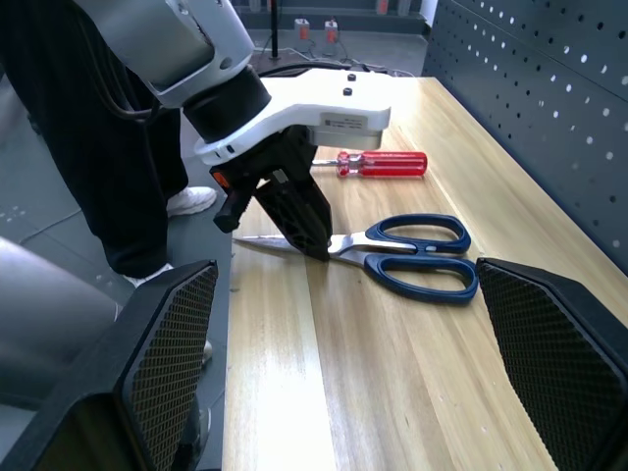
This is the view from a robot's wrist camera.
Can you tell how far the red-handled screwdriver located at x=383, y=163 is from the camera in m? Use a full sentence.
The camera is separated from the red-handled screwdriver located at x=383, y=163 by 0.364 m.
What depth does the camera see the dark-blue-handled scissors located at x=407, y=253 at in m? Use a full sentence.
From the lens, the dark-blue-handled scissors located at x=407, y=253 is about 0.291 m away.
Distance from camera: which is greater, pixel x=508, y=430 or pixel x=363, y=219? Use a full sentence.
Looking at pixel x=508, y=430 and pixel x=363, y=219, the one further back is pixel x=363, y=219.
